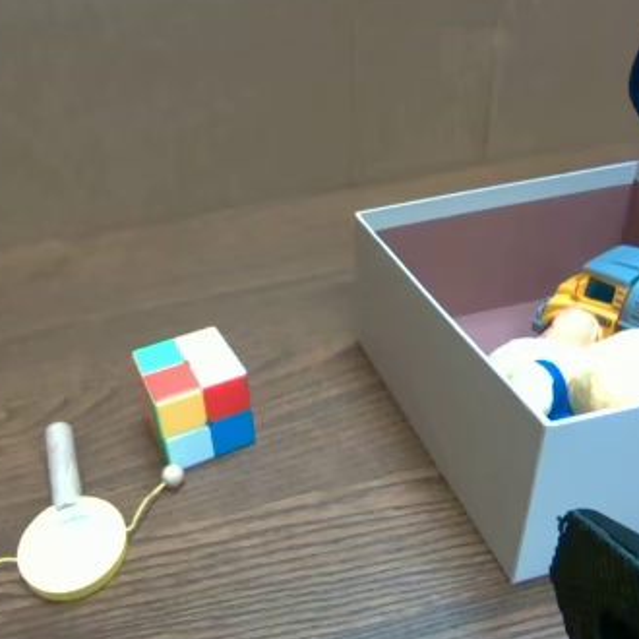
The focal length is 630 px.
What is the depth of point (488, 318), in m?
0.421
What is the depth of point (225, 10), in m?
0.528
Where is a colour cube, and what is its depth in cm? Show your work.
Location: (192, 372)
Edge pixels: (180, 338), (217, 456)
Size in pixels = sqrt((217 - 180)^2 + (456 - 338)^2) = 124 px
Real size ≈ 6.7 cm
Depth = focal length * real size / size in pixels = 630 * 6.7 / 124 = 34.0 cm
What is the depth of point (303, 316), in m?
0.450
